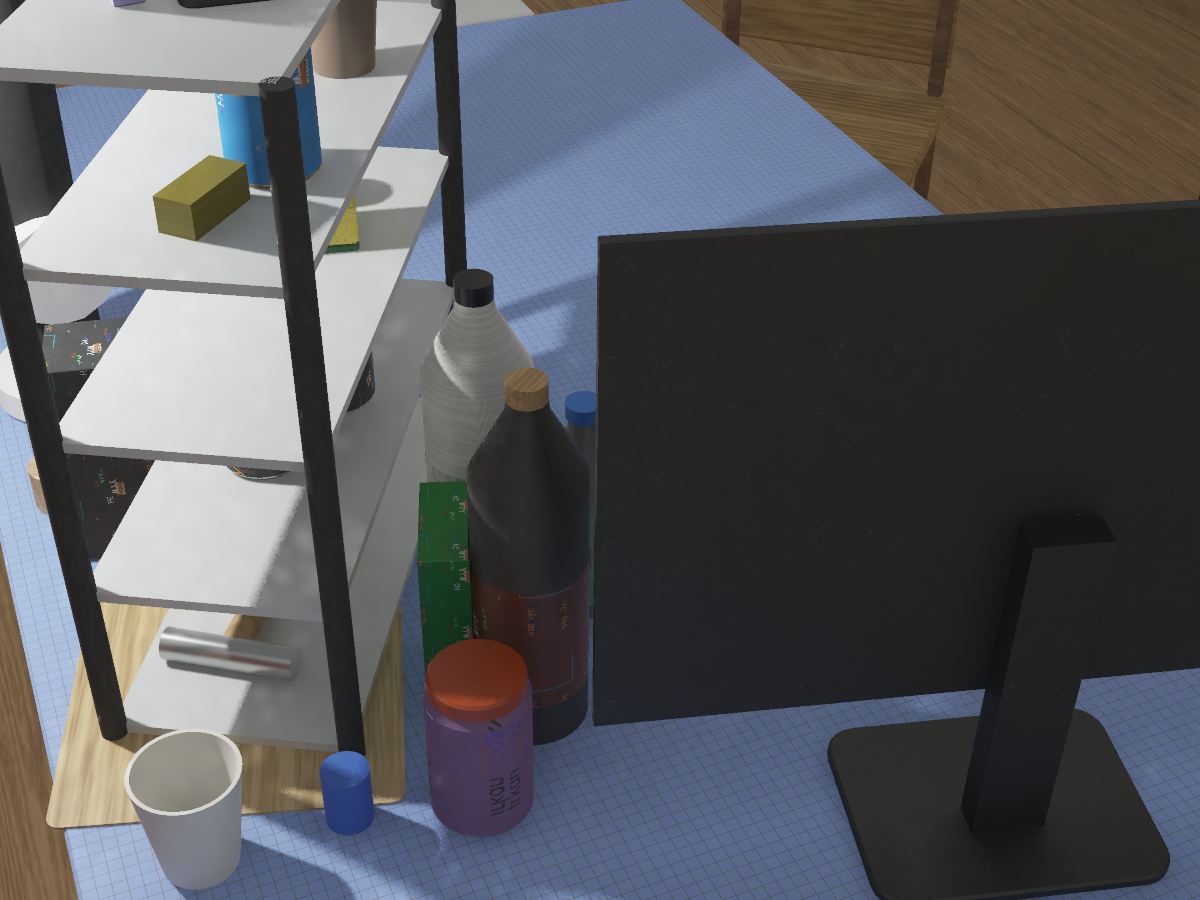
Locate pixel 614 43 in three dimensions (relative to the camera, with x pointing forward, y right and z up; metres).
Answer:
(2.363, 0.021, 0.581)

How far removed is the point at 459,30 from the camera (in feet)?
7.855

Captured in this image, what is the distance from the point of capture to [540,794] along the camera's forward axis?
1236mm

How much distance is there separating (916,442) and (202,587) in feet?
1.735

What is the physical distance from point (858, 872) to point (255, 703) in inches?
18.86

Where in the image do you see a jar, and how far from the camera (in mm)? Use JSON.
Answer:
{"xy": [479, 737], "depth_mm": 1135}

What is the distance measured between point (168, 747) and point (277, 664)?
0.503 feet

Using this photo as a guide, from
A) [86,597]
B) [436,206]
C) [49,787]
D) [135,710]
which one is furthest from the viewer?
[49,787]

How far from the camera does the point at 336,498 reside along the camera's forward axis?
1111 millimetres

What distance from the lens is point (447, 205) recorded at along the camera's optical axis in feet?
4.884

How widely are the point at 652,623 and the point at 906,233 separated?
30.7 centimetres

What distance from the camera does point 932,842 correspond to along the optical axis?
1.191 meters

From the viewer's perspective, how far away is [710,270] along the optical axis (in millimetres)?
912

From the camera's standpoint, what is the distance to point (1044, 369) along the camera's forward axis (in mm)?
987

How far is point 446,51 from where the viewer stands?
1.400 m

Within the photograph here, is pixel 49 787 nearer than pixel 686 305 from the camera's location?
No

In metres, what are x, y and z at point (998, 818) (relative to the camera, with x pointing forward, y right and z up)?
(1.191, 0.287, -0.265)

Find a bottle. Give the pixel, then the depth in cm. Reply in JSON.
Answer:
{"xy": [533, 550], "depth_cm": 115.9}

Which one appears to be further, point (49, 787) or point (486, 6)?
point (486, 6)
